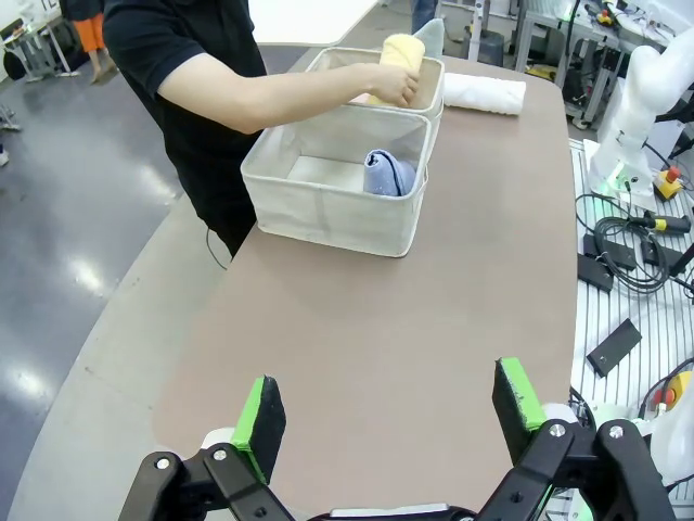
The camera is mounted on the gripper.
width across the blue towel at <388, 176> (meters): 0.06
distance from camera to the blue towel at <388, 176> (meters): 0.55
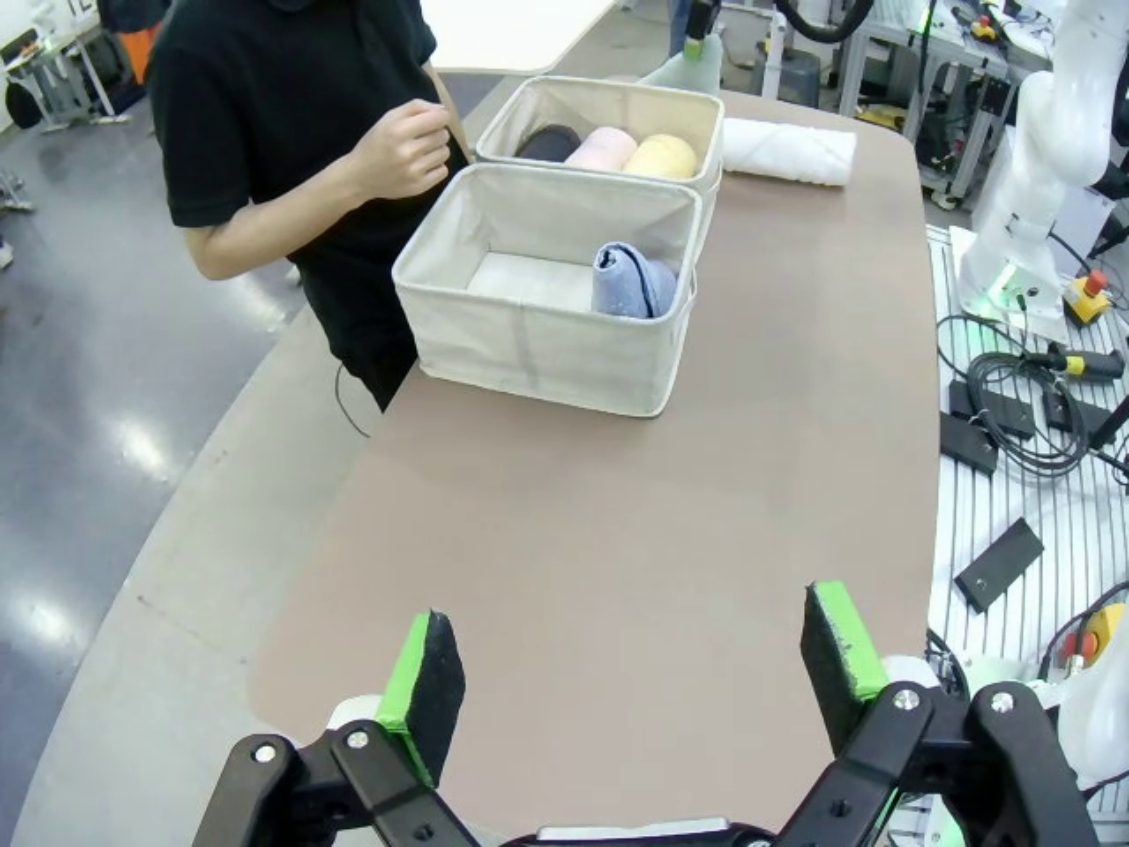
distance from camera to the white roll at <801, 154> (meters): 0.83
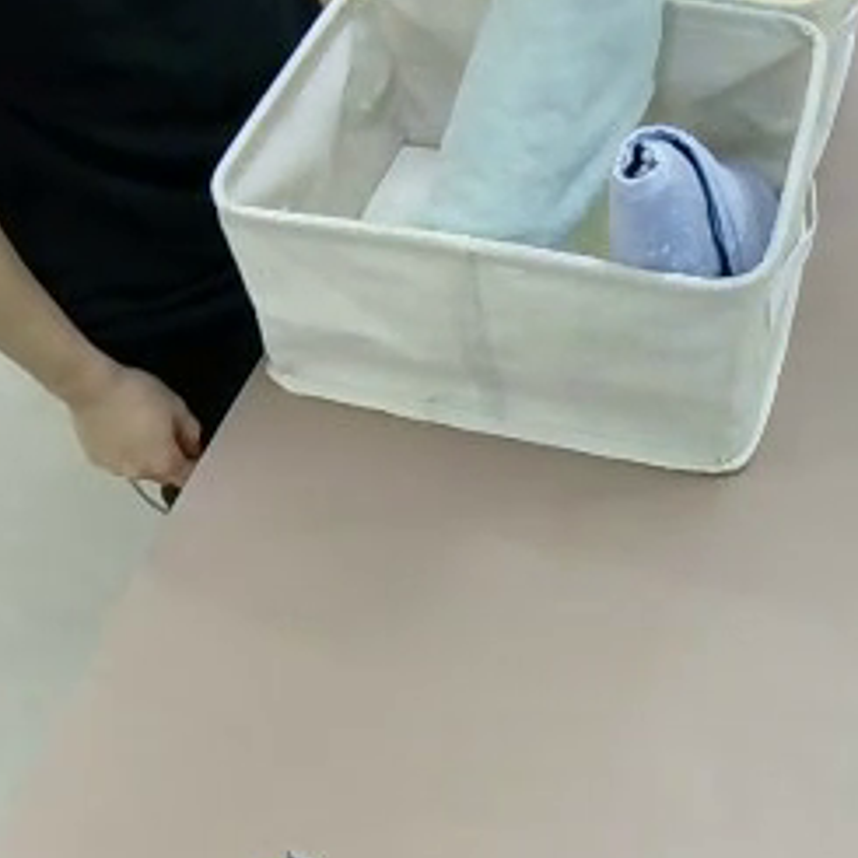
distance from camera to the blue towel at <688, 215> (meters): 0.55
